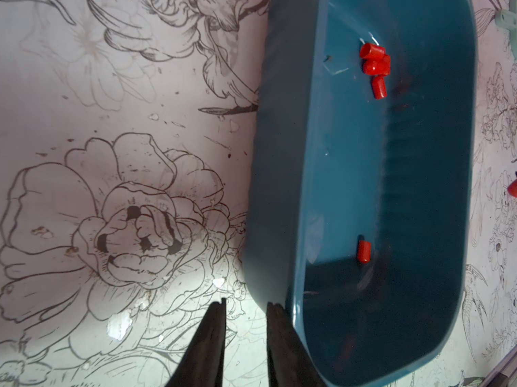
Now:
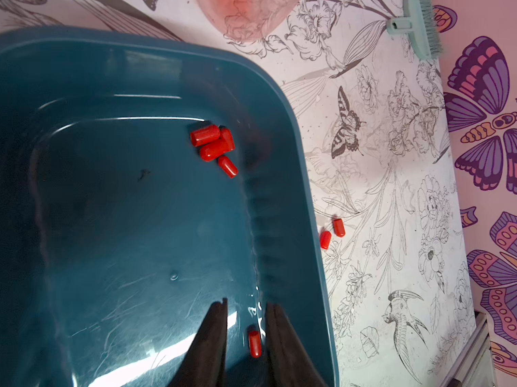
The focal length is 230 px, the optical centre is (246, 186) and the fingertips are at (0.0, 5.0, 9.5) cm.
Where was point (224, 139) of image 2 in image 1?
[385, 63]
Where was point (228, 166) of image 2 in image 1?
[381, 87]
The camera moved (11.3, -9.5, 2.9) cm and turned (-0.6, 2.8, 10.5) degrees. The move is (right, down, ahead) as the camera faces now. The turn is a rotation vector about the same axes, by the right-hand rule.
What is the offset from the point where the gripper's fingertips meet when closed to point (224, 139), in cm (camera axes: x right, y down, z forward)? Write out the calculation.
Same point in image 1: (385, 63)
Lens distortion: small
With the camera's turn undone = (385, 63) rotated by (0.6, -2.8, -10.5) degrees = (347, 41)
Parallax in x = 347 - 224 = 123 px
Pixels from centre = 347 - 246 = 101 px
Depth = (focal length * move right - pixels from centre * move ahead) / parallax = (230 * 11.3 - 101 * 2.9) / 123 = (2599 - 292.9) / 123 = 2306.1 / 123 = 18.7 cm
Right of the camera ~ -1.8 cm
Down from the camera ~ -3.6 cm
Offset = (right, down, depth) - fingertips = (-1.8, -3.6, 18.7) - (0.0, 5.0, 9.5) = (-1.8, -8.6, 9.2) cm
Would the fingertips close on that exact spot? no
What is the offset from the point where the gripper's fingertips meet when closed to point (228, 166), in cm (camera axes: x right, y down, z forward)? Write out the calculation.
Same point in image 1: (381, 87)
Lens distortion: small
With the camera's turn undone = (381, 87) rotated by (0.6, -2.8, -10.5) degrees = (347, 65)
Parallax in x = 347 - 228 = 119 px
Pixels from centre = 347 - 246 = 101 px
Depth = (focal length * move right - pixels from centre * move ahead) / parallax = (230 * 11.3 - 101 * 2.9) / 119 = (2599 - 292.9) / 119 = 2306.1 / 119 = 19.4 cm
Right of the camera = (x - centre x) * depth / focal length = (228 - 246) * 19.4 / 230 = -1.5 cm
Down from the camera = (y - centre y) * depth / focal length = (166 - 186) * 19.4 / 230 = -1.7 cm
Offset = (right, down, depth) - fingertips = (-1.5, -1.7, 19.4) - (0.0, 5.0, 9.5) = (-1.5, -6.7, 9.9) cm
Would the fingertips close on that exact spot? no
